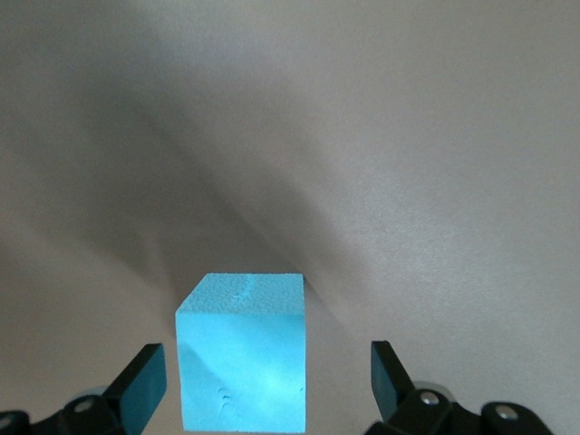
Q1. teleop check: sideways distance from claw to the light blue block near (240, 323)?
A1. Left by 0.012 m

